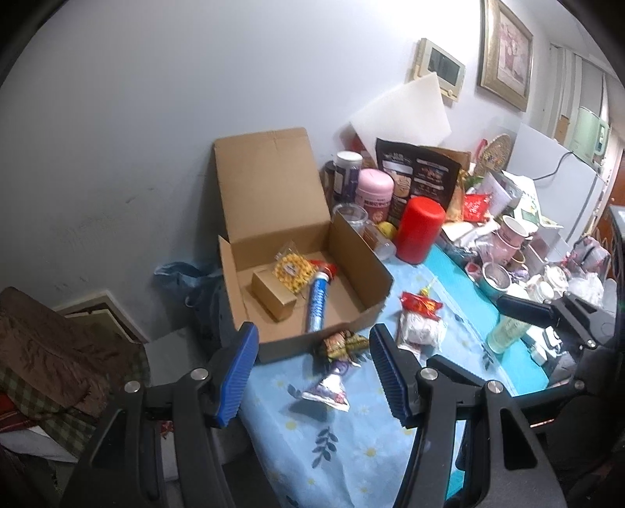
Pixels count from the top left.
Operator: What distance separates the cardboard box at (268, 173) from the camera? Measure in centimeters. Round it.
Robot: ~50 cm.
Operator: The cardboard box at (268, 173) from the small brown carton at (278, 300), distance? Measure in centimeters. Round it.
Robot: ~28 cm.
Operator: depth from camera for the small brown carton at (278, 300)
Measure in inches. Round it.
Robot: ~17 in.
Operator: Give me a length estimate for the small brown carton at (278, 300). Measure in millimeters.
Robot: ~108 mm.
